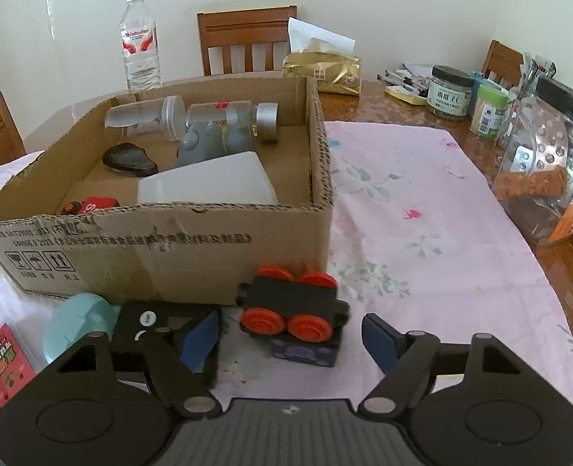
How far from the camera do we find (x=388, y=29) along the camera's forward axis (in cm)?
103.0

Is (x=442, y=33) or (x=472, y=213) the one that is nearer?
(x=472, y=213)

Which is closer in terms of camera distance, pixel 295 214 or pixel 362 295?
pixel 295 214

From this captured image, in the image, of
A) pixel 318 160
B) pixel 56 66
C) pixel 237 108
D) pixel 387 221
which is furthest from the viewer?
pixel 56 66

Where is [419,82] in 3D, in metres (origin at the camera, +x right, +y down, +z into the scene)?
(0.262, -0.303, 0.514)

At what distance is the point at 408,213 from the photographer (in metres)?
0.243

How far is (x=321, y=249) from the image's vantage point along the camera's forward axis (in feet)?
0.462

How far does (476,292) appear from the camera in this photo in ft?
0.596

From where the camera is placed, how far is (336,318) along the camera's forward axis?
0.129 meters

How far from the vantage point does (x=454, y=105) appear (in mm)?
391

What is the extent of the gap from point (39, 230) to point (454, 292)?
26.4 cm

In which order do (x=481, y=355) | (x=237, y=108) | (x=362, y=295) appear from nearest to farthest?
(x=481, y=355) → (x=362, y=295) → (x=237, y=108)

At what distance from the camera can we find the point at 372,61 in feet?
3.721

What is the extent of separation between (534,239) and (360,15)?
1.193 metres

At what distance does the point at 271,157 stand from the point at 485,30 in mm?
1471

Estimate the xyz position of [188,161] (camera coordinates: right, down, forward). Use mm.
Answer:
(-82, -60, 243)

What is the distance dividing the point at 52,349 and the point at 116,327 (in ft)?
0.154

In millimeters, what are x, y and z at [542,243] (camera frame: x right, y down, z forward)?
(239, 7, 211)

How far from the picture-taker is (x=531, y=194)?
219 mm

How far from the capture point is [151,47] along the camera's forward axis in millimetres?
404

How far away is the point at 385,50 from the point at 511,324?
1.296 m

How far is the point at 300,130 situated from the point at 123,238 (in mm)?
247

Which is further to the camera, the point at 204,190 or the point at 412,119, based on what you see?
the point at 412,119
